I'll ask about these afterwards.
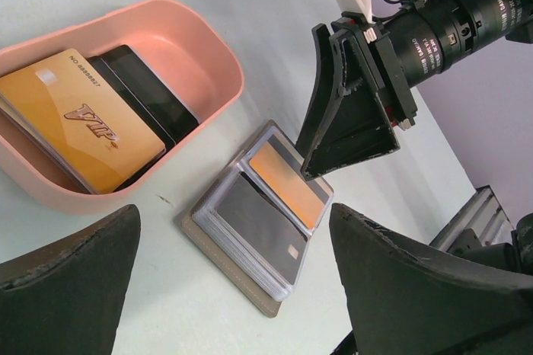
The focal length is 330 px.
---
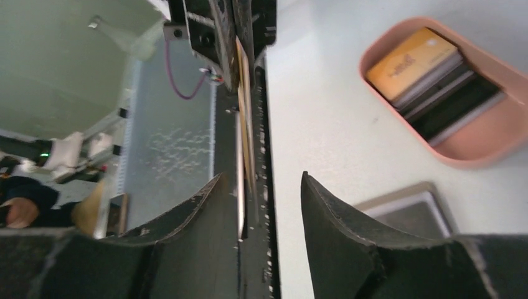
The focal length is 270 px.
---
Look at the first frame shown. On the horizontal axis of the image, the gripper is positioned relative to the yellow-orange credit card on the right.
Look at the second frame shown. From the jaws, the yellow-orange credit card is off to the right as seen in the photo.
